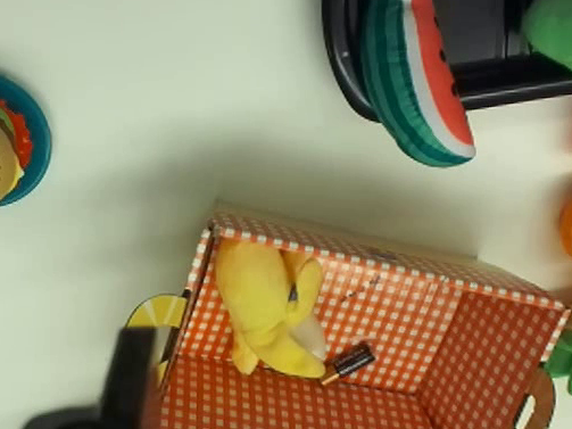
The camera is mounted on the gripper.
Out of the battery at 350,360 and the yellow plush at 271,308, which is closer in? the yellow plush
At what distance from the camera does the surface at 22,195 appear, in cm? 58.0 centimeters
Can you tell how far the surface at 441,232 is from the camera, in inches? 26.1 inches
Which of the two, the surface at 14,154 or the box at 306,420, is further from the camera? the box at 306,420
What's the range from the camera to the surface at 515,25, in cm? 59.9 centimeters
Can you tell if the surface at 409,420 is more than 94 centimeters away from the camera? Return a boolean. false
